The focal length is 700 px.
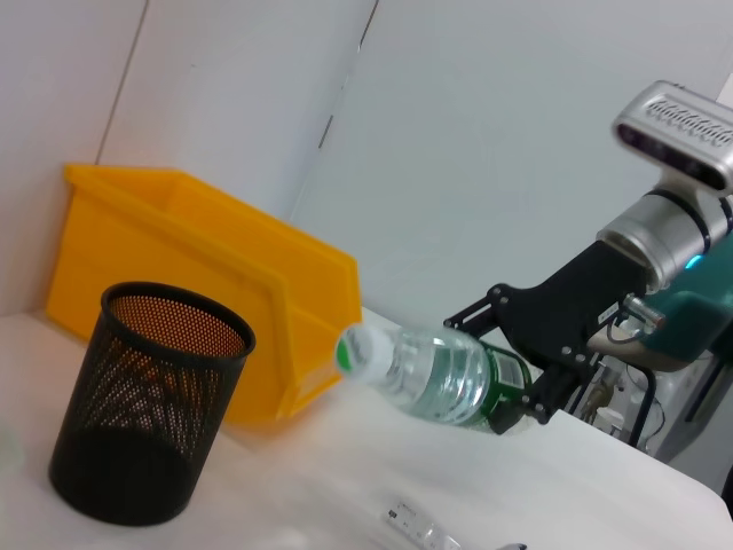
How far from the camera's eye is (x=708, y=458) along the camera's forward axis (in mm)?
2008

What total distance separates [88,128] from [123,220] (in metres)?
0.075

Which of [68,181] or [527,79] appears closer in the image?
[68,181]

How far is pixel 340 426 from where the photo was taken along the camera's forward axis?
55.6cm

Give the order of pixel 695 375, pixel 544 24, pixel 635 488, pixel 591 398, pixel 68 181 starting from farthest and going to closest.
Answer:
pixel 591 398, pixel 695 375, pixel 544 24, pixel 635 488, pixel 68 181

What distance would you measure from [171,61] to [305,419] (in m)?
0.300

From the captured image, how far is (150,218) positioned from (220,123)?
8.42 inches

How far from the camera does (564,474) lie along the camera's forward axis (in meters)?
0.644

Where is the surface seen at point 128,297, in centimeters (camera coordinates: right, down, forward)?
(-12.5, 1.1, 38.1)

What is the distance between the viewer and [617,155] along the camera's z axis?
79.0 cm

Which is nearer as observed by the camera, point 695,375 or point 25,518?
point 25,518

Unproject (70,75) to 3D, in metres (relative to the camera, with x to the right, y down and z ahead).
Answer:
(-0.190, -0.134, 0.464)

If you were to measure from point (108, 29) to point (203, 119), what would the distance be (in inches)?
6.22

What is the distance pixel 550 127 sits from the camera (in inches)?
31.80

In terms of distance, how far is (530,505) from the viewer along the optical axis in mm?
561

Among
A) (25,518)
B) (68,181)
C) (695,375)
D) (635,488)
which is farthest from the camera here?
(695,375)

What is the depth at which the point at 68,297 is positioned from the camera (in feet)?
1.702

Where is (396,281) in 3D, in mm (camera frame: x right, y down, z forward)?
(49, 4, 893)

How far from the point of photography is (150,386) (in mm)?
342

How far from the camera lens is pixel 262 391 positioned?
0.467 m

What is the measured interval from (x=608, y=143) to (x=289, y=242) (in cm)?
41.7

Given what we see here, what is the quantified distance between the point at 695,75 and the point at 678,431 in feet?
5.031

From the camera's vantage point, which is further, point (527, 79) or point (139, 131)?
point (527, 79)
